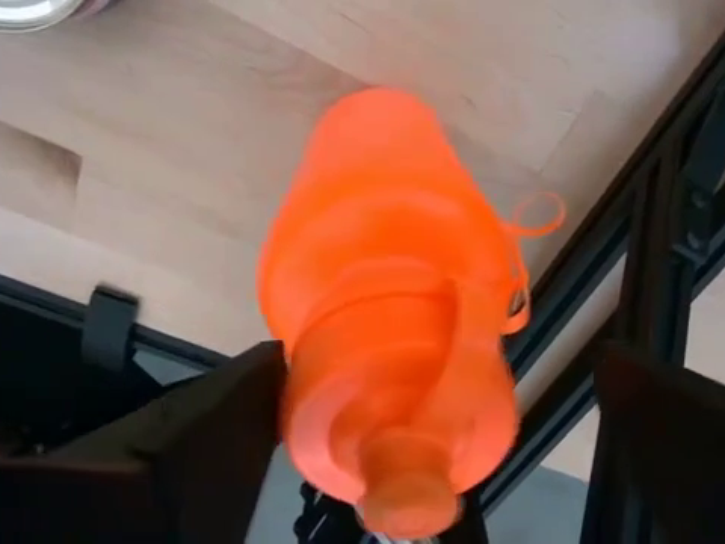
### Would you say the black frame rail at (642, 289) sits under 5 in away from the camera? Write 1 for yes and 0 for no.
0

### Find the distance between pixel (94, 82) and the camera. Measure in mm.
239 mm.

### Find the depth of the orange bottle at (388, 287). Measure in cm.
10.3 cm.

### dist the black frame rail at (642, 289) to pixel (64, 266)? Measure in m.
0.306 m.

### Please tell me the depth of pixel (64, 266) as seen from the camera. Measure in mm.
293 mm.

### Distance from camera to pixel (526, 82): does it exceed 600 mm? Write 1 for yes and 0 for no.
0

